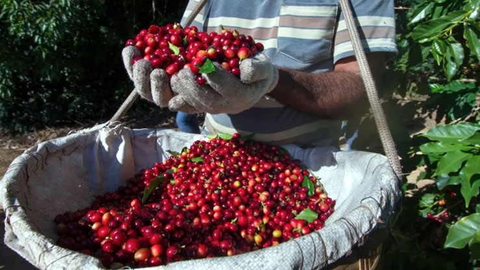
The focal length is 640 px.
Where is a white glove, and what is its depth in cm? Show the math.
Pixel: (224, 88)
Opposite edges: (168, 102), (277, 75)
Apparent size = √((277 − 168)² + (102 − 75)²) = 112 px
Actual size ≈ 16.0 cm
Distance from the camera = focal length × actual size ÷ apparent size = 640 × 16.0 ÷ 112 = 91.4 cm
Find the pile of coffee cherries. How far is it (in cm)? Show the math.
Pixel: (193, 49)
Opposite edges: (125, 45), (262, 50)
Apparent size = √((262 − 125)² + (50 − 45)²) = 137 px
Actual size ≈ 20.8 cm
Distance from the camera = focal length × actual size ÷ apparent size = 640 × 20.8 ÷ 137 = 97.2 cm
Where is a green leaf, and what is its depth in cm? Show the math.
Pixel: (436, 26)
Opposite edges: (410, 37), (466, 12)
Apparent size = √((466 − 410)² + (37 − 12)²) = 61 px
Actual size ≈ 10.6 cm
Distance from the camera = focal length × actual size ÷ apparent size = 640 × 10.6 ÷ 61 = 111.2 cm
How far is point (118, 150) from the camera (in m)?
1.18
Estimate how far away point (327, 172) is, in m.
1.10
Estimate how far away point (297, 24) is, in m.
1.11
